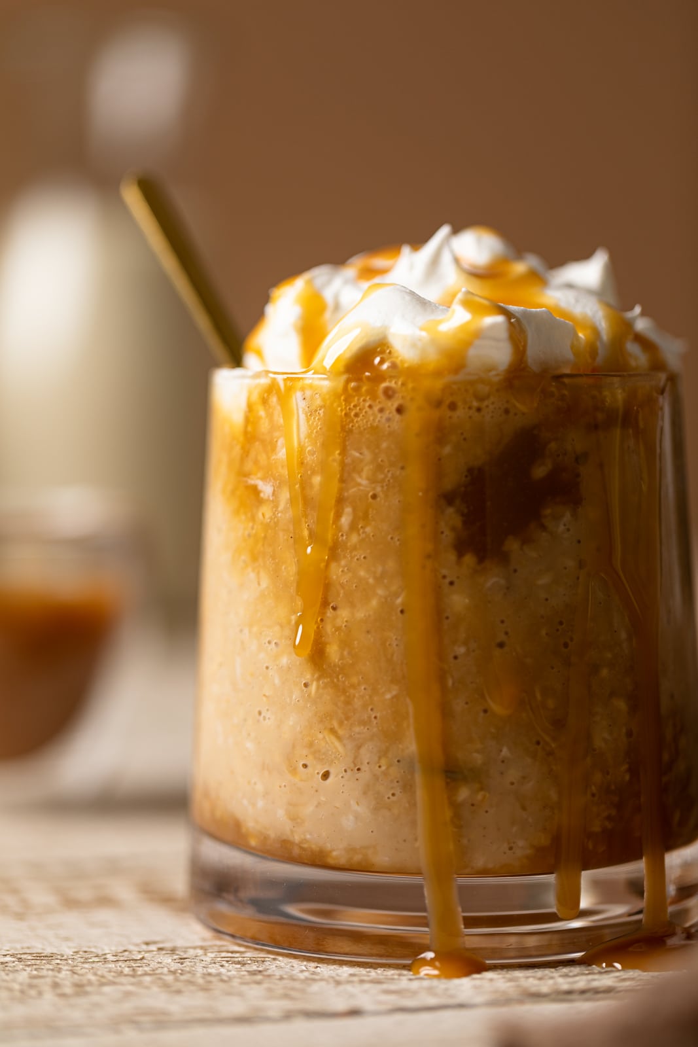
what is distance of the gold spoon handle to the camera
Report lengths in metres. Digits only.
0.390
What's the grasp width for the gold spoon handle? Report lengths in metres. Digits only.
0.007
How long is the glass rim at x=439, y=376 please? Report lengths in metres. Digits only.
0.076
I'd like the real length of the whipped cream swirl, please. Report lengths in metres. Digits only.
0.070
